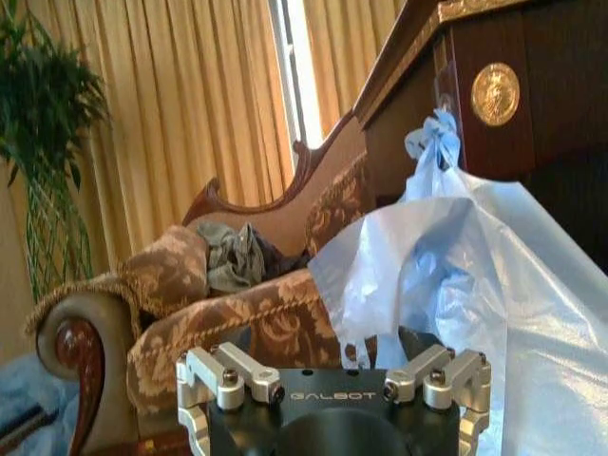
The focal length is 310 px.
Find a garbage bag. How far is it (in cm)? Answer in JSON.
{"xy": [493, 286], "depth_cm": 24.9}
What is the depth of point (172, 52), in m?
2.442
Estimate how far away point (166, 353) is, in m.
1.007
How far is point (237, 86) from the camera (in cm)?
243.7
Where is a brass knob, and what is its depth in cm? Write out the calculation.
Position in the image: (495, 93)
Edge pixels: (471, 94), (520, 94)
Size in pixels = 520 − 471 = 49 px
Real size ≈ 4.4 cm
Distance = focal length × real size ÷ size in pixels = 310 × 4.4 ÷ 49 = 27.8 cm
